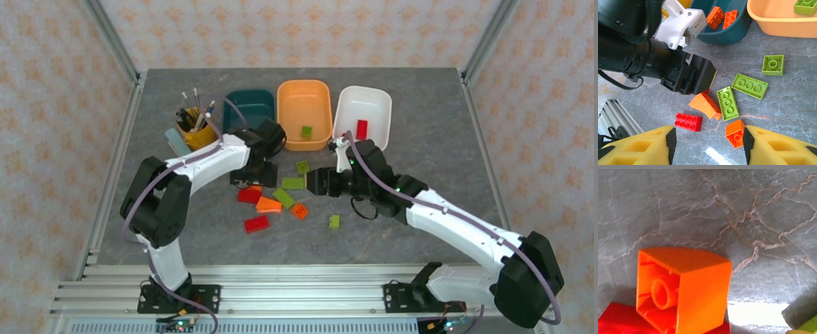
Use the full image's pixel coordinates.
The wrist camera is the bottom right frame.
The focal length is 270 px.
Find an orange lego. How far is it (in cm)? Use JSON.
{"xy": [684, 293], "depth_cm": 10.3}
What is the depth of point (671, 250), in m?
0.124
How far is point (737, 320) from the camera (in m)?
0.137
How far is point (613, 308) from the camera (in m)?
0.137
